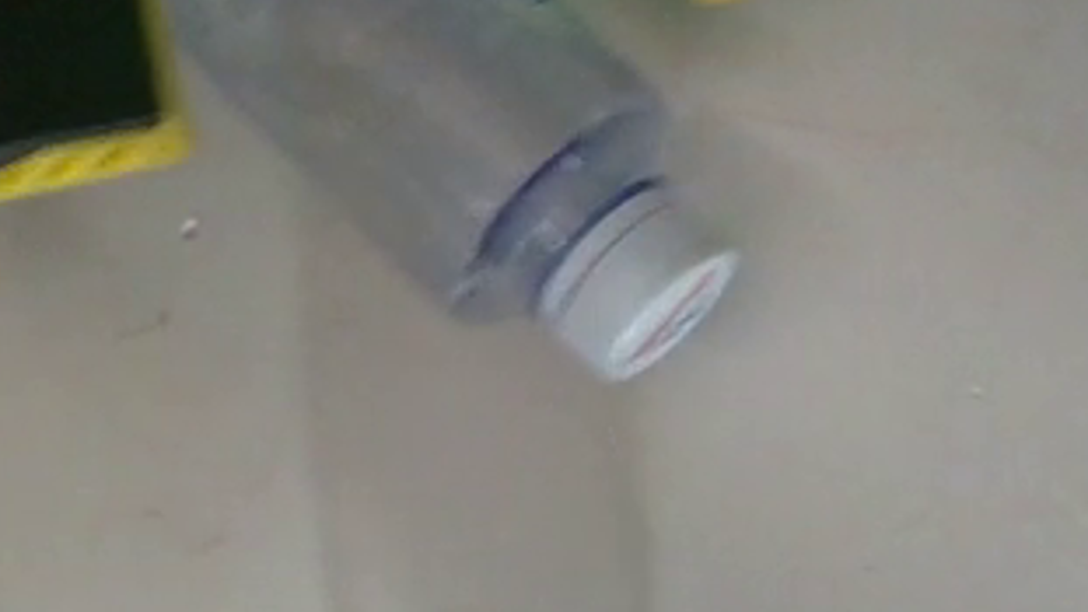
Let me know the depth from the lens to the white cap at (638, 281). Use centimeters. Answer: about 23.8cm
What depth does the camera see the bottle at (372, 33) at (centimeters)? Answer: about 24.8cm
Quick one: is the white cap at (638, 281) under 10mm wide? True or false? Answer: false
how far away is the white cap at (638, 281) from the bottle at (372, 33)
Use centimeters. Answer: about 6.6cm
